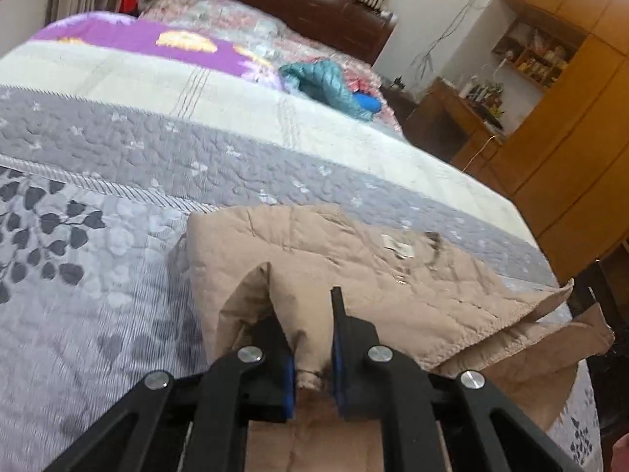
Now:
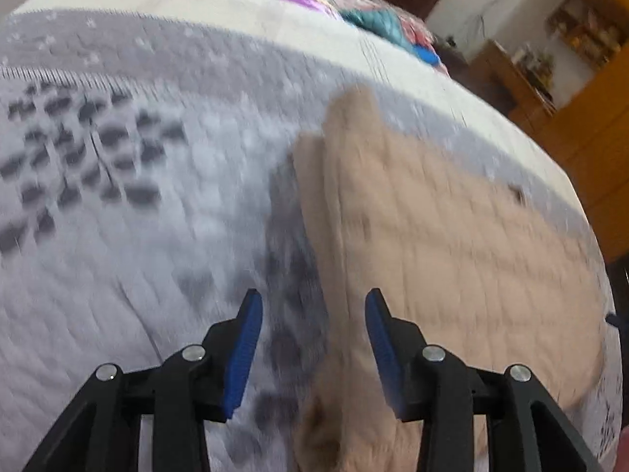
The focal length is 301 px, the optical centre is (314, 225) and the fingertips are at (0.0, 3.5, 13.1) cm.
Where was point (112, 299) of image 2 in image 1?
[51, 353]
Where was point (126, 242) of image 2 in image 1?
[59, 310]
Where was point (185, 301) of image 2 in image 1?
[103, 358]
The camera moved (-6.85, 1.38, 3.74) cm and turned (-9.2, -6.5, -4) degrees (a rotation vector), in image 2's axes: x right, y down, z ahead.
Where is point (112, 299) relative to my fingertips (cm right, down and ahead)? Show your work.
Match in image 1: (51, 353)
Lens distortion: too large to triangulate
Estimated depth: about 14.1 cm
Right of the camera: about -11.6 cm
Down from the camera: about 4.2 cm
Offset = (right, down, depth) - fingertips = (-11.6, 4.2, 14.1) - (0.0, 3.5, 13.1) = (-11.6, 0.7, 1.0) cm
Would closing now pinch that exact spot? no
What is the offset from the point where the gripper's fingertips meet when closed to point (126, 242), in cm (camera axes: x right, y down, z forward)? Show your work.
Match in image 1: (59, 310)
Lens distortion: too large to triangulate
Estimated depth: about 16.0 cm
Right of the camera: about -11.6 cm
Down from the camera: about 1.0 cm
Offset = (right, down, depth) - fingertips = (-11.6, 1.0, 16.0) - (0.0, 3.5, 13.1) = (-11.6, -2.5, 2.9) cm
Would closing now pinch that exact spot? no
